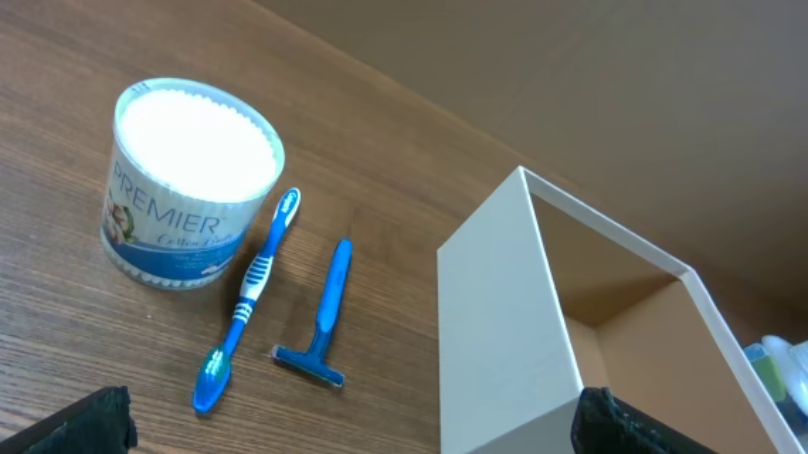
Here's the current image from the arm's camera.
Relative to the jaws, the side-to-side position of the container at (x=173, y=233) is 3.4 inches left.
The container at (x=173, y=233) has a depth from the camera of 8.6 inches.
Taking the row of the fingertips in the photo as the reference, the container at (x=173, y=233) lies above it.
